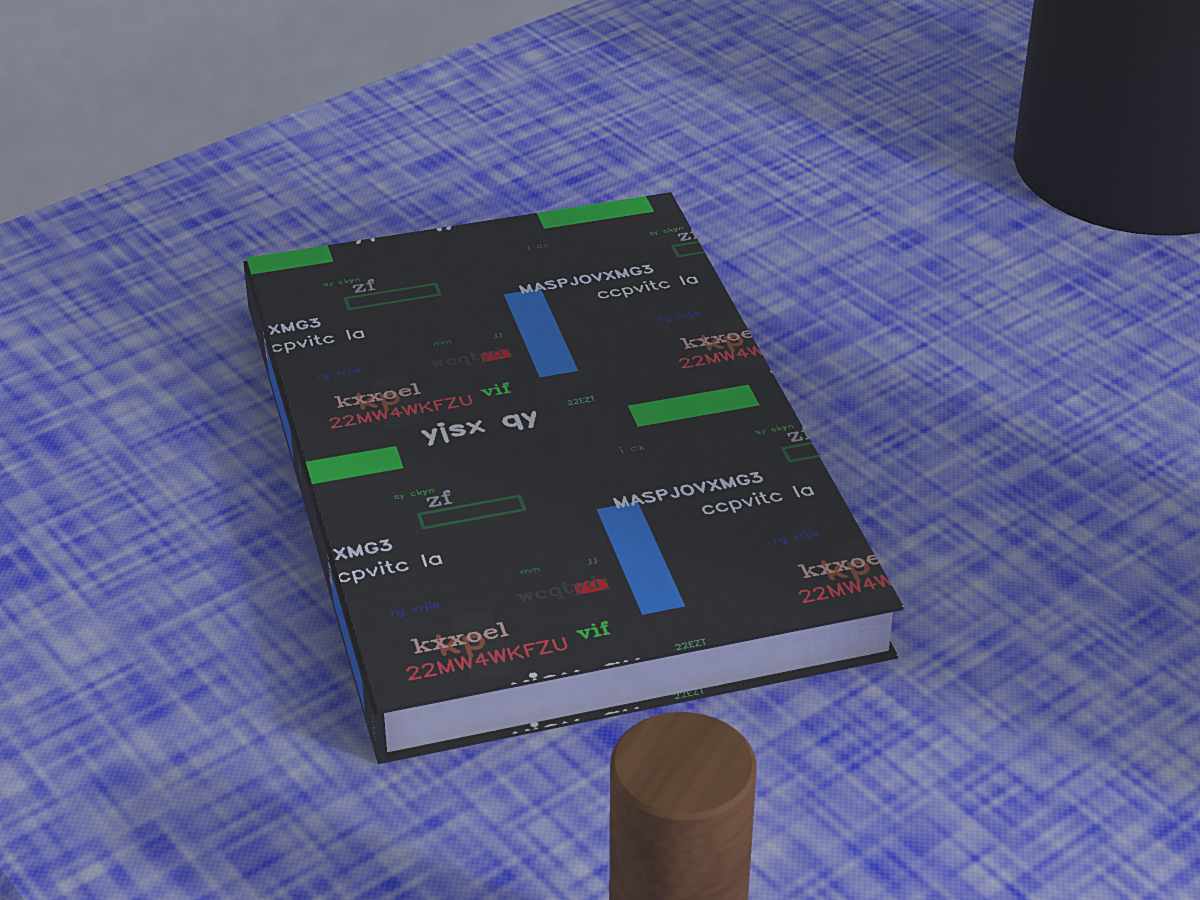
depth reading for the point at (359,798): 484 mm
viewer distance to the book near (554,476): 540 mm
which farther the point at (746,731) vs the point at (344,155): the point at (344,155)
camera-to-point at (1143,170) distance: 635 mm
the point at (752,262) depth: 636 mm
est. distance the point at (566,212) to the book near (554,476): 112 mm
estimated depth of the point at (566,212): 627 mm
